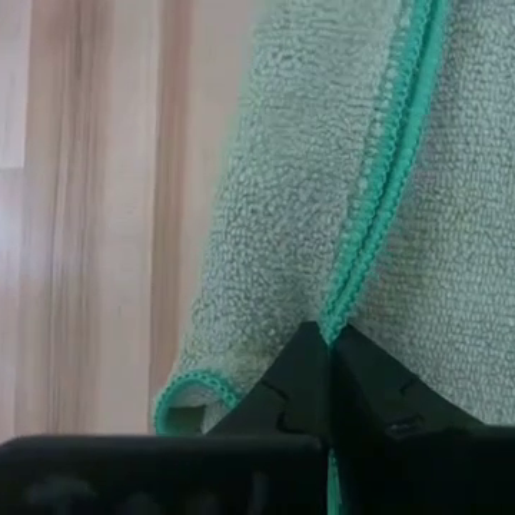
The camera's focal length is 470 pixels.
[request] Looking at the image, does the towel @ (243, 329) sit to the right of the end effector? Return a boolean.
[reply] false
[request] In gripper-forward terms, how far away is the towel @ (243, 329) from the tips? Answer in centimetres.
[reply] 0.5 cm
